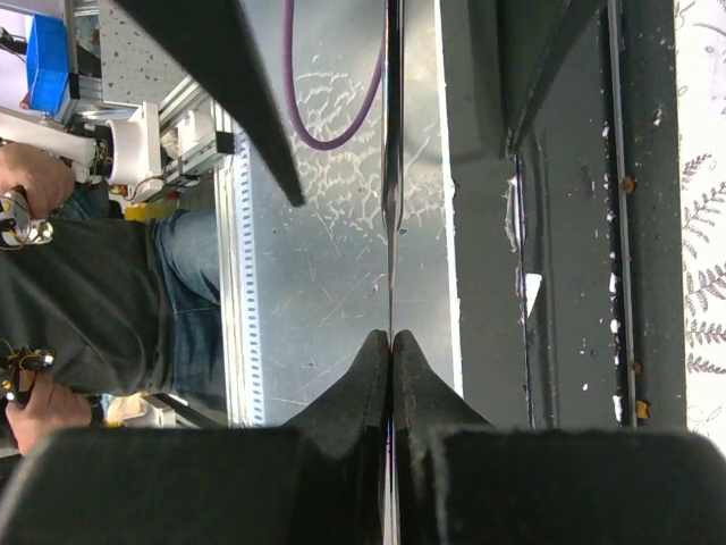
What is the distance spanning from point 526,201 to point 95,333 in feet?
2.634

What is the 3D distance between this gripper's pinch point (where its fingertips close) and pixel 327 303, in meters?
0.368

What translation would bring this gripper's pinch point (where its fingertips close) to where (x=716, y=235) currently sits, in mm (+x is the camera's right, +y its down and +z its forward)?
(169, -39, 86)

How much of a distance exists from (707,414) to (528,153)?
185 mm

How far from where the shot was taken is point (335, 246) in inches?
19.67

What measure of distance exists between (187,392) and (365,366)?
910 mm

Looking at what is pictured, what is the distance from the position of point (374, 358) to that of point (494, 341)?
0.249 m

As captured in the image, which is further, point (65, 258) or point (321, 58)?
point (65, 258)

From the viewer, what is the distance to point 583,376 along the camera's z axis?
0.294m

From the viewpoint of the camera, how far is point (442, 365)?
0.386 metres

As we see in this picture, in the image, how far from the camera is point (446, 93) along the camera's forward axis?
0.369 metres

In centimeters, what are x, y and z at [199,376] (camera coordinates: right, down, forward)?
(-30.2, 19.2, 92.4)

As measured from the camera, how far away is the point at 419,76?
39.3 cm

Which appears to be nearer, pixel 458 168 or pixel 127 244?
pixel 458 168

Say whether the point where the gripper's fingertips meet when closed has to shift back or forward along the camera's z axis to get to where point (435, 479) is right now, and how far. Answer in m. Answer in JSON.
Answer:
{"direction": "back", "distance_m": 0.112}

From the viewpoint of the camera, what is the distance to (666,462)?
0.030m

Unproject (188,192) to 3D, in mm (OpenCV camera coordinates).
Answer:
(-319, -147, 925)

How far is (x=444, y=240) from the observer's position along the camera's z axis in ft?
1.240

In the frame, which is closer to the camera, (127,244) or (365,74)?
(365,74)

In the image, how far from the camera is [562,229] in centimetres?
30.2

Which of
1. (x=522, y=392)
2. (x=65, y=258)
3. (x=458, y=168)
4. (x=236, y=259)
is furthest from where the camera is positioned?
(x=65, y=258)

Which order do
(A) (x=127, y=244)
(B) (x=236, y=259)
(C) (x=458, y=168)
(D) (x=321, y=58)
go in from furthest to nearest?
(A) (x=127, y=244)
(B) (x=236, y=259)
(D) (x=321, y=58)
(C) (x=458, y=168)

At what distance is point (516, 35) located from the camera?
0.110 metres

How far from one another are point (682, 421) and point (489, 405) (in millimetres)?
128

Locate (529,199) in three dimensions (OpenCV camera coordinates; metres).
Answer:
(0.111, -0.049, 0.320)

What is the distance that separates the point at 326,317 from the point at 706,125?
372mm

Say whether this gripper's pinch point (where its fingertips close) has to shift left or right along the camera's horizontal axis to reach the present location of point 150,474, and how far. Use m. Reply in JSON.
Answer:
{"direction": "left", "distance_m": 0.023}
